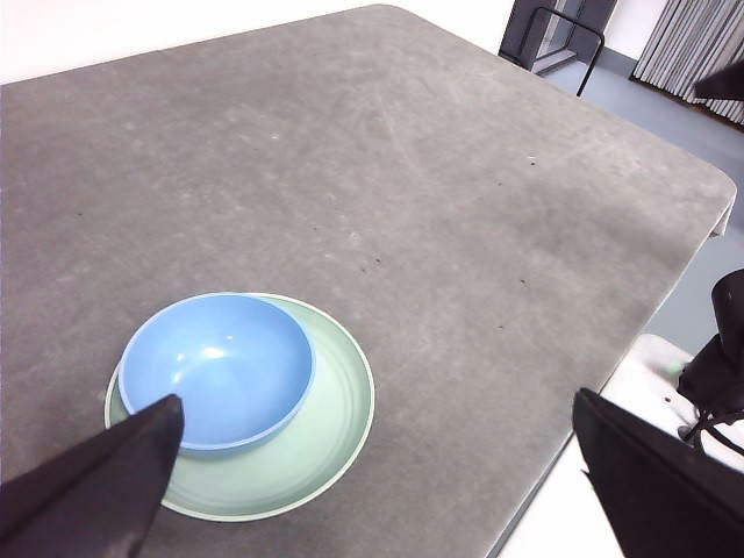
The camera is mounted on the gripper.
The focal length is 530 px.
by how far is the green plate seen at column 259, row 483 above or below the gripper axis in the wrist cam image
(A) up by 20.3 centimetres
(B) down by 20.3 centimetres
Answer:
(B)
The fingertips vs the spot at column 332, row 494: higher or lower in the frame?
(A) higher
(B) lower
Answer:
(A)
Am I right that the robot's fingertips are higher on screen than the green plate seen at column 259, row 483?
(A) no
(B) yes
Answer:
(B)
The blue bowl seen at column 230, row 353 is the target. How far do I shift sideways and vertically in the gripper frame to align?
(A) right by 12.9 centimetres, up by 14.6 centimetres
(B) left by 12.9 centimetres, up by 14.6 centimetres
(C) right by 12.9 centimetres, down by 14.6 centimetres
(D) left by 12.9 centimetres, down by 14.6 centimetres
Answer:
(D)
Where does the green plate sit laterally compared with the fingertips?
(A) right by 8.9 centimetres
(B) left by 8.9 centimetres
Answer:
(B)
